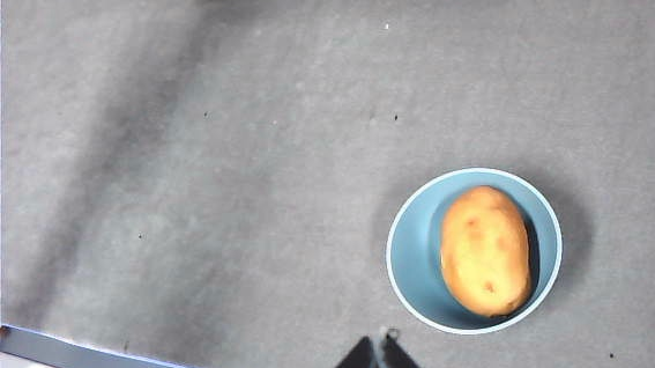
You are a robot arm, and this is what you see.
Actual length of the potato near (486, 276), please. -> 9.0 cm
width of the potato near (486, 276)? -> 6.0 cm
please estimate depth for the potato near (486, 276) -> 35.0 cm
